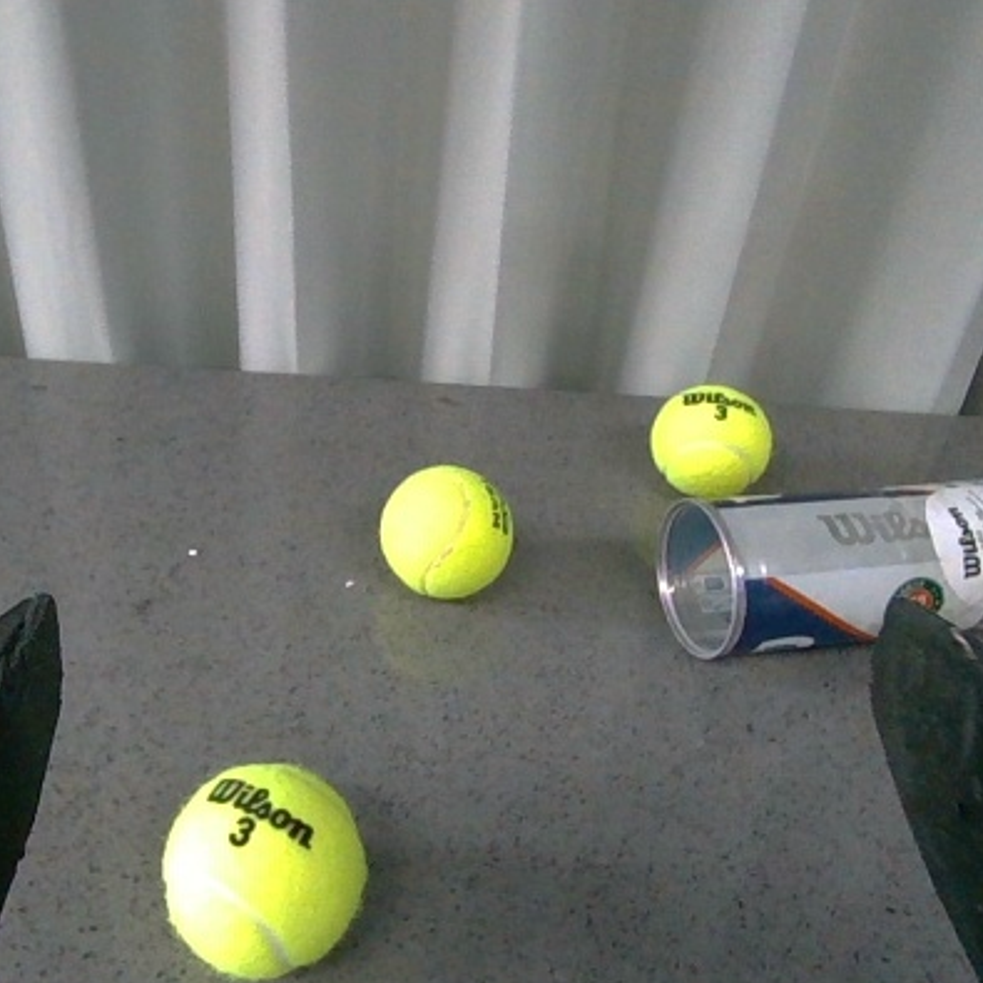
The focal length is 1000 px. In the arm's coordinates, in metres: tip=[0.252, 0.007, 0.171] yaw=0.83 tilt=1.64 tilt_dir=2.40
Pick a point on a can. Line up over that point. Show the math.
Can: at (879, 568)
Going straight down, the gripper lands: below the picture
Error right in the picture ≈ 0.229 m
Error up in the picture ≈ 0.292 m
Picture right, in the arm's axes = (cos(yaw), sin(yaw)) = (cos(0.83), sin(0.83)) = (0.675, 0.738)
Picture up, in the arm's axes = (-sin(yaw), cos(yaw)) = (-0.738, 0.675)
Move = error right × picture right + error up × picture up = 0.229 × (0.675, 0.738) + 0.292 × (-0.738, 0.675) = (-0.061, 0.366) m
Target = tip + move = (0.252, 0.007) + (-0.061, 0.366) = (0.191, 0.373) m
Distance to move = √((-0.061)² + 0.366²) = 0.371 m
Already lined up (within 0.02 m)? 0.371 ≥ 0.02, so no
